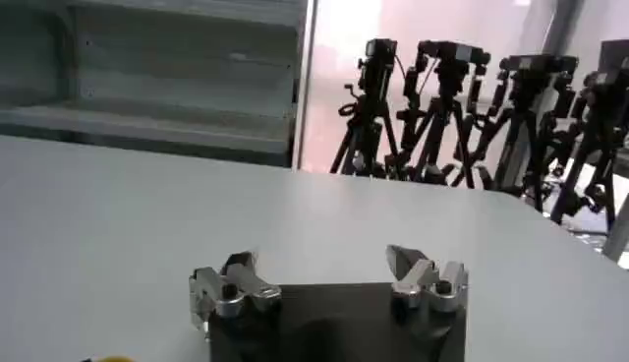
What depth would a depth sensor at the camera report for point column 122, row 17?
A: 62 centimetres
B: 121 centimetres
B
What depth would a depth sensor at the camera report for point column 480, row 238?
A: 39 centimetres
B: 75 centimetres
A
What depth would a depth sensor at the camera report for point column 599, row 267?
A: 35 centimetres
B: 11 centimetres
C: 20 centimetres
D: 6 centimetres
A
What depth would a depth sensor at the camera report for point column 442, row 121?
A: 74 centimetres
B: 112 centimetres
B
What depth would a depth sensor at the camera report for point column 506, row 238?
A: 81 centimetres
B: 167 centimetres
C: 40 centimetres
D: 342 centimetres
C
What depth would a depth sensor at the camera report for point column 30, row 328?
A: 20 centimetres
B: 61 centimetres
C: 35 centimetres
A
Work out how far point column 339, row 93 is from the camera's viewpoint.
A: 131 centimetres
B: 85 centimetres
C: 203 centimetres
A
